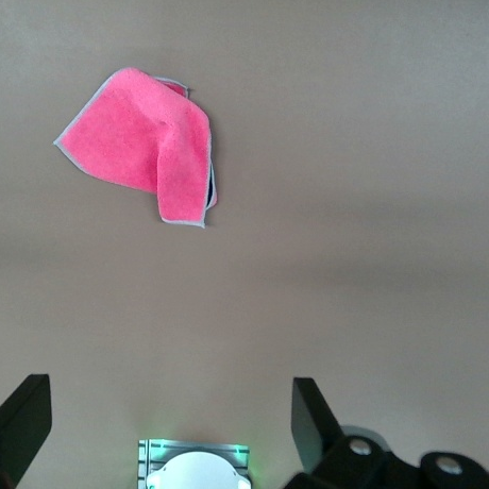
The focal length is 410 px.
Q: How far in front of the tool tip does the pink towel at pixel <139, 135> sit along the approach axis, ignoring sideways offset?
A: roughly 40.9cm
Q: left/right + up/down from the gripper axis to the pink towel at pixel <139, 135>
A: left: 6.9cm, up: 14.8cm
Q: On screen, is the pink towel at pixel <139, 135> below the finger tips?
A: no
